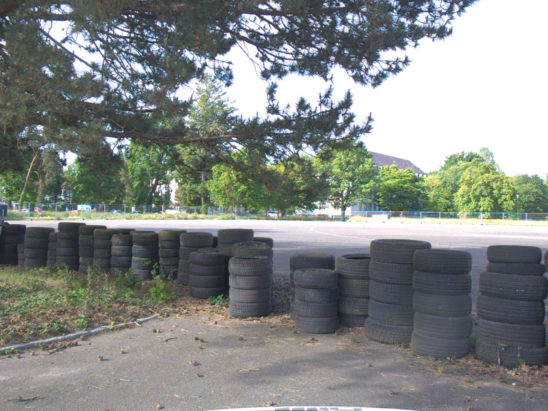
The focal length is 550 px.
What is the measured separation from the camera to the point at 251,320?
7.89m

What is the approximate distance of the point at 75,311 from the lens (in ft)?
23.7

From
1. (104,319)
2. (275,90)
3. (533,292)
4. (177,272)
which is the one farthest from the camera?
(177,272)

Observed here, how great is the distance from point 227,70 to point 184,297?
4819 millimetres

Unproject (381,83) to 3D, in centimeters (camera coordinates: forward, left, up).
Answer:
(916, -179, 194)

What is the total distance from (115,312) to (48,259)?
682cm

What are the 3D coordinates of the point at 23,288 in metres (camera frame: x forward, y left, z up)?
(9.24, 4.12, -1.31)

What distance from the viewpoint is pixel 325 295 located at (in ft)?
22.6

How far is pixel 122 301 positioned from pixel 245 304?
1.96m

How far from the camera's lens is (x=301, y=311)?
6.99 m

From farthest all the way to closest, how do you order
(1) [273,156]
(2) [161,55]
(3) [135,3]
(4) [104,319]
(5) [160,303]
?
(1) [273,156] → (5) [160,303] → (4) [104,319] → (2) [161,55] → (3) [135,3]

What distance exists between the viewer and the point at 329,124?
11.1m

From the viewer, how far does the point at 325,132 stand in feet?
36.5

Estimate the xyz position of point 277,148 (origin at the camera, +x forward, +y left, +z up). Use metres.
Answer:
(9.85, -0.06, 0.97)

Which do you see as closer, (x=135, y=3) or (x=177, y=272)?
(x=135, y=3)

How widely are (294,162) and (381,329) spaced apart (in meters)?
4.50

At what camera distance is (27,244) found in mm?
13843

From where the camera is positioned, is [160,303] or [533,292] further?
[160,303]

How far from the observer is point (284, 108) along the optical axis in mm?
11017

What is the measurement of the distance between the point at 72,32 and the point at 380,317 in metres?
4.56

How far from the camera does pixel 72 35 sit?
3.72 meters

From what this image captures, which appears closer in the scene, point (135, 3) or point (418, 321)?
point (135, 3)

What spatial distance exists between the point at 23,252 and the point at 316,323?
10113mm
